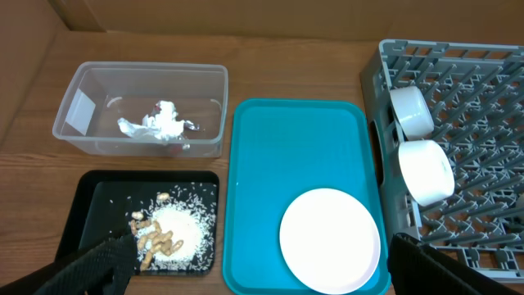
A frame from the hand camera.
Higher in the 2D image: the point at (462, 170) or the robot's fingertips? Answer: The point at (462, 170) is higher in the 2D image.
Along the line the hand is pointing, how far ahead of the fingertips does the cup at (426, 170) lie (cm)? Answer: Looks like 29.3 cm.
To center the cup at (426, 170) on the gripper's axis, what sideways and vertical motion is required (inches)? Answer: It's 10.3 in right and 5.7 in down in the gripper's frame.
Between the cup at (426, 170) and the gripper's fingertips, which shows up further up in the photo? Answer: The cup at (426, 170) is further up in the photo.
